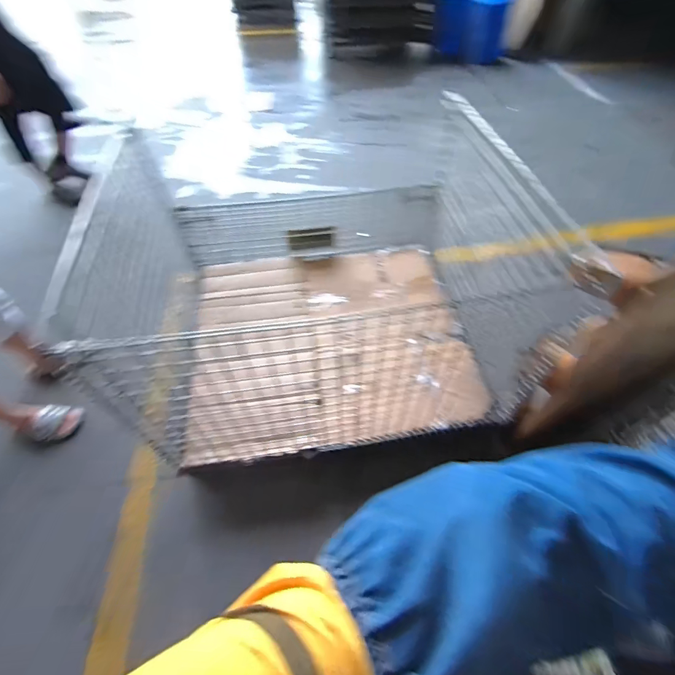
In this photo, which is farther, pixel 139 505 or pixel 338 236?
pixel 338 236

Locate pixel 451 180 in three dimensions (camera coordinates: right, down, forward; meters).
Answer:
(0.463, -0.643, 1.477)

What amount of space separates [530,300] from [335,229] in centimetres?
108.0

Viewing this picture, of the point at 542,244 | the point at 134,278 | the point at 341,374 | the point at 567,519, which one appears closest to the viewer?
the point at 567,519

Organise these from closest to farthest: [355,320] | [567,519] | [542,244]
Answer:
[567,519] < [355,320] < [542,244]

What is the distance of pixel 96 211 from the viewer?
0.998 metres

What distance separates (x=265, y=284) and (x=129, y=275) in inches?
34.64

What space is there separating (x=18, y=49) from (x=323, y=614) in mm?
2808

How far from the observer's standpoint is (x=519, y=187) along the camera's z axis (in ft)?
3.500

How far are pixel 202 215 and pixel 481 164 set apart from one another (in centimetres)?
119.1

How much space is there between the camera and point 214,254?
5.911 feet

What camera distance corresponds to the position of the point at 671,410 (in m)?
0.865

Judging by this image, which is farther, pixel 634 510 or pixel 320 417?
pixel 320 417

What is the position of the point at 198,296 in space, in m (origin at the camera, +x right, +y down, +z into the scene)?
(-0.694, -0.212, 1.859)

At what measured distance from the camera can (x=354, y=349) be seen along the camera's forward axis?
849 millimetres

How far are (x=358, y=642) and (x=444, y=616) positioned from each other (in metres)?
0.042

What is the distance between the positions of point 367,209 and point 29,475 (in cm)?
178.9

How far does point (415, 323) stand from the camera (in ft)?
2.618

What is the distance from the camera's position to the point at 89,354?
2.392ft

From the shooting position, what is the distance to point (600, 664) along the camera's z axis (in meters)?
0.490

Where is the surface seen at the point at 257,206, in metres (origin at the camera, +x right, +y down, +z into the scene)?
(-0.386, -0.642, 1.780)

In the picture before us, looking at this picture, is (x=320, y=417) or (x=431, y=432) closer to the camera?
(x=320, y=417)

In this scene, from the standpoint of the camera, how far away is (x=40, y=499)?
142.5cm
